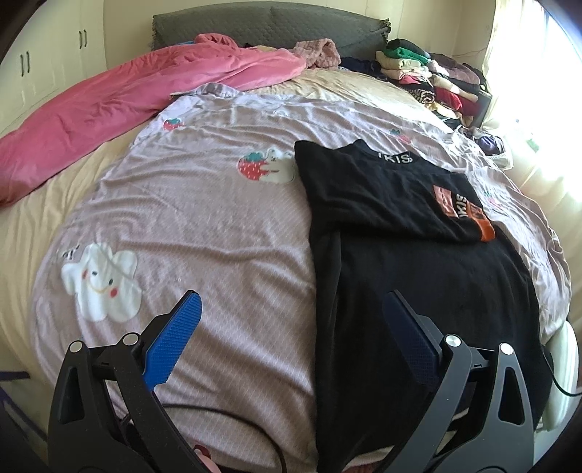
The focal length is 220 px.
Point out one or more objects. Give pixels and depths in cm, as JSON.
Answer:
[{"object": "black shirt", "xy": [411, 255], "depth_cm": 24.0}, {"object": "lilac bedspread", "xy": [204, 226], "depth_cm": 25.3}]

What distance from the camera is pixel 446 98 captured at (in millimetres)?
1226

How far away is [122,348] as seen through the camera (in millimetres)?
57

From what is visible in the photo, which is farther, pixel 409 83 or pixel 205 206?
pixel 409 83

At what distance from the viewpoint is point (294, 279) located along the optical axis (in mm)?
206

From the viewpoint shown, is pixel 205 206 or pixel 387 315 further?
pixel 205 206

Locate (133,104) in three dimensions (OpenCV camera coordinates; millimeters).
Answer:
(-479, -391, 475)

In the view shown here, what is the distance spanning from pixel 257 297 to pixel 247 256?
0.148 ft

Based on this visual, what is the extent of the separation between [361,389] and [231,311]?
13.2 centimetres

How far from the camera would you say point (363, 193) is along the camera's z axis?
0.278m

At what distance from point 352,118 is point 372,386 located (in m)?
0.554

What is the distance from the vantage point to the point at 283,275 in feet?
0.680

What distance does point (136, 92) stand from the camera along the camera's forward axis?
0.479 m

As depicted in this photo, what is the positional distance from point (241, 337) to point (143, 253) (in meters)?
0.149

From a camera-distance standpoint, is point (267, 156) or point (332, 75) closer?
point (267, 156)

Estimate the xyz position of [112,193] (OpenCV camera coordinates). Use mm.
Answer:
(-288, -63, 276)

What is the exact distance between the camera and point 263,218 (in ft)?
0.858

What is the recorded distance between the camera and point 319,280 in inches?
8.08
